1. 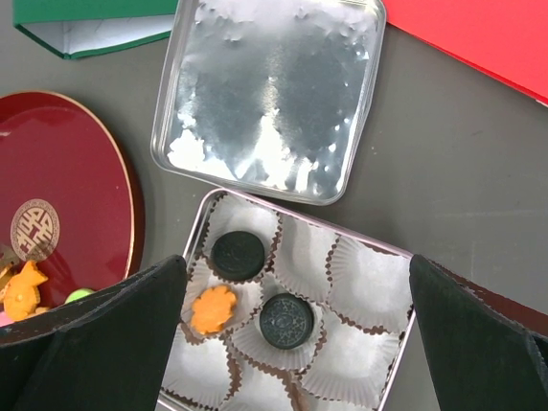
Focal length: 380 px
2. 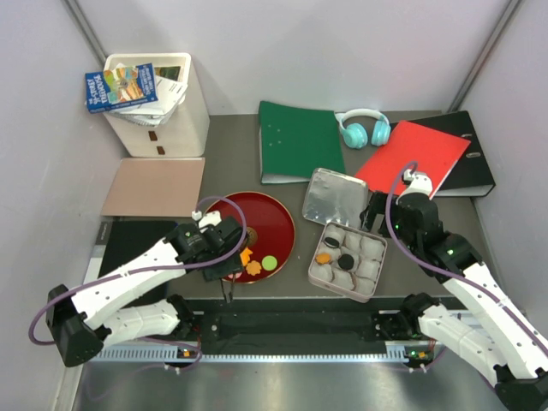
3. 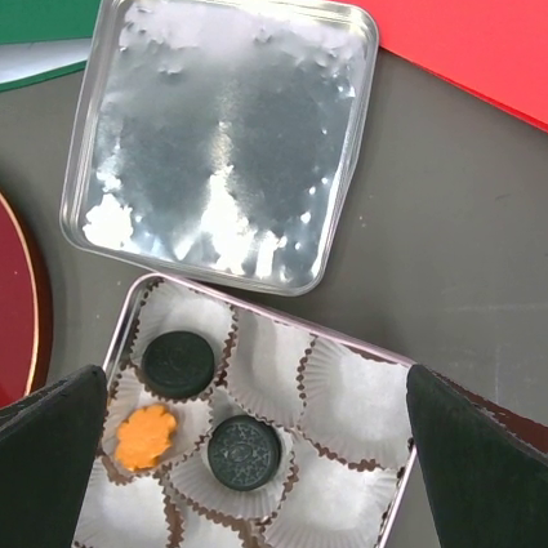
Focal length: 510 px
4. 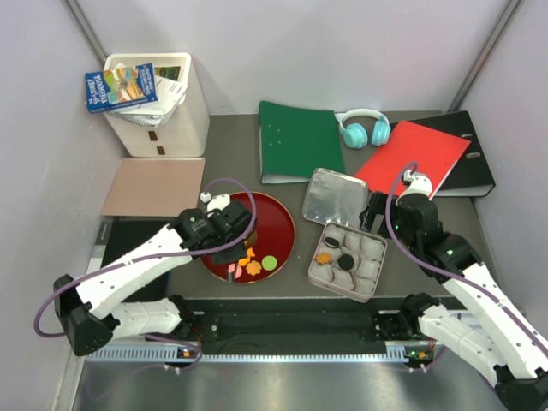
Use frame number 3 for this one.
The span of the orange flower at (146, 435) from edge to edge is 45 millimeters.
